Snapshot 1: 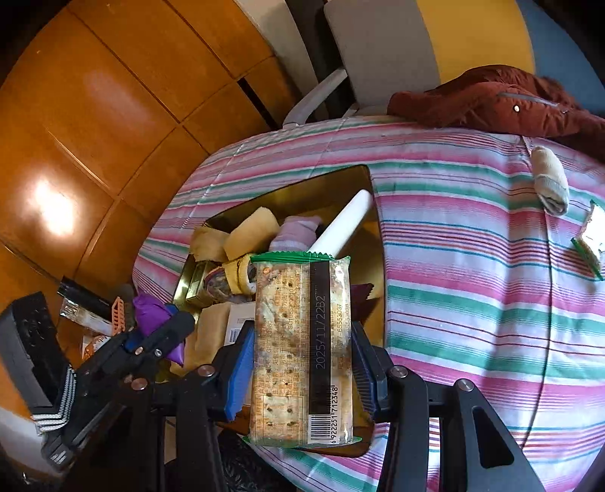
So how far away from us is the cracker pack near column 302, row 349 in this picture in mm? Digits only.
106
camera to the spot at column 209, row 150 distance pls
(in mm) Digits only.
870
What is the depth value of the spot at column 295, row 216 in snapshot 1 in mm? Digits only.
324
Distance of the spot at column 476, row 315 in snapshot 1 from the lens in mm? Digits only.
156
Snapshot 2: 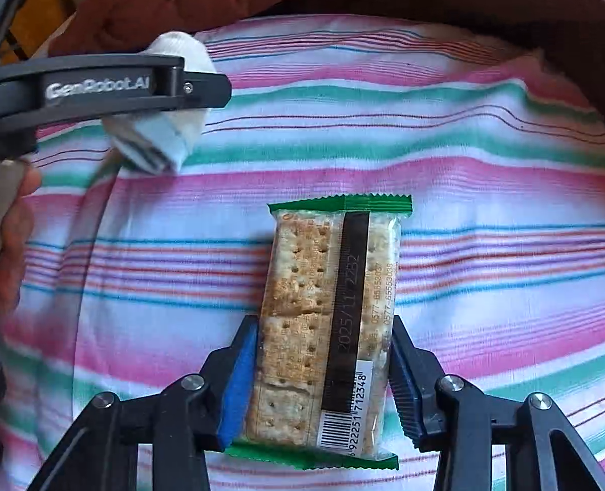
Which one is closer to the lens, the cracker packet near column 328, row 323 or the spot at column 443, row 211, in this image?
cracker packet near column 328, row 323
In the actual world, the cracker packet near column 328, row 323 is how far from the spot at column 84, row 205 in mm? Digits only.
176
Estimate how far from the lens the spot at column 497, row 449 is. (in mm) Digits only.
94
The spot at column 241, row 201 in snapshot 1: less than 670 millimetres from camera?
Yes.
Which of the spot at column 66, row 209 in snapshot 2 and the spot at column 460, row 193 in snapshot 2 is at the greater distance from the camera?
spot at column 66, row 209 in snapshot 2
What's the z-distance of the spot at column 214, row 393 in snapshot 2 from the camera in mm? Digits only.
74
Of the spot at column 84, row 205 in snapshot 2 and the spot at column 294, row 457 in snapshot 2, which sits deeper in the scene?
spot at column 84, row 205 in snapshot 2
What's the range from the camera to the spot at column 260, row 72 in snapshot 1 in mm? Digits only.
899
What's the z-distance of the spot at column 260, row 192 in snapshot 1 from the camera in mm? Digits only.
406
